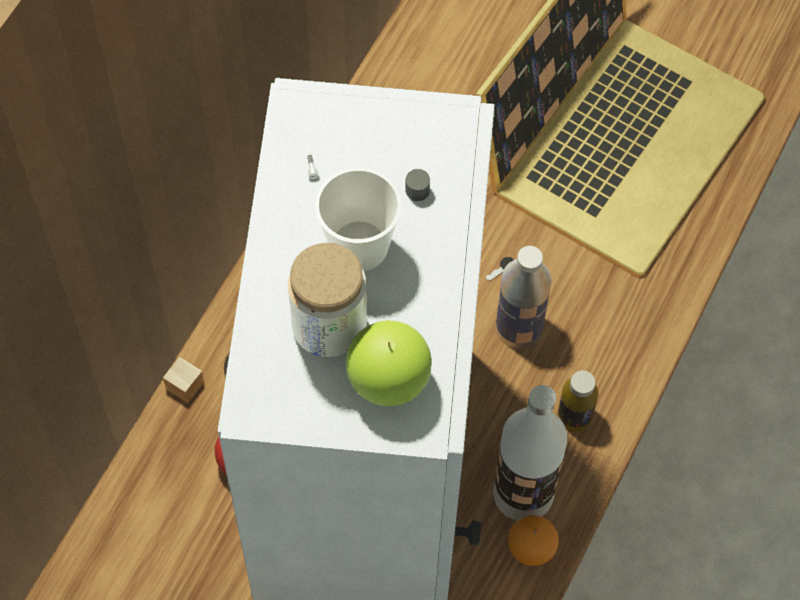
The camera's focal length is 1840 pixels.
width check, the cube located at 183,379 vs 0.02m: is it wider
Yes
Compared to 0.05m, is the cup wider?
Yes
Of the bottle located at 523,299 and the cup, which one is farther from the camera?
bottle
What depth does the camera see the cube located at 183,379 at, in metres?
2.34
